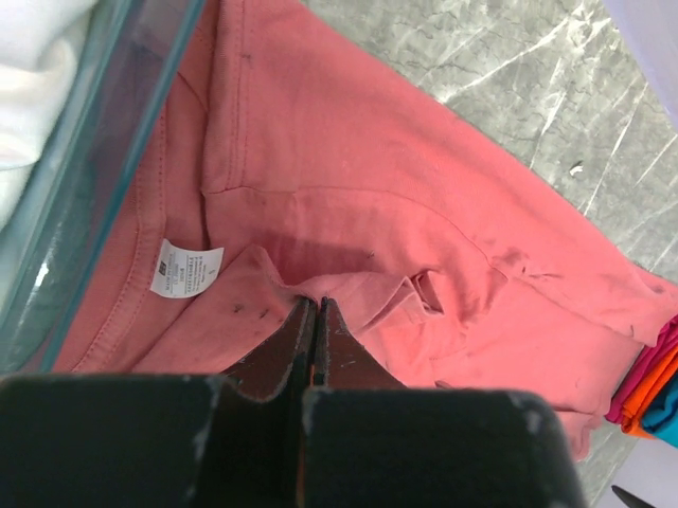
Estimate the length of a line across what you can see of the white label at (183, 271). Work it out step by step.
True size ≈ 2.7 cm
Edges: (156, 267), (216, 276)
Size in pixels = √((216 - 156)² + (276 - 267)²) = 61 px
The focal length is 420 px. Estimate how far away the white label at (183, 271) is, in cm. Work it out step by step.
Distance = focal length × true size / size in pixels = 420 × 2.7 / 61 = 18.6 cm
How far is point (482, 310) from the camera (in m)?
0.293
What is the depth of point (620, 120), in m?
0.332
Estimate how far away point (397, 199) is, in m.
0.241
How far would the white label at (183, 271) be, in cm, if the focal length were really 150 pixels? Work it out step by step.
Distance = focal length × true size / size in pixels = 150 × 2.7 / 61 = 6.6 cm
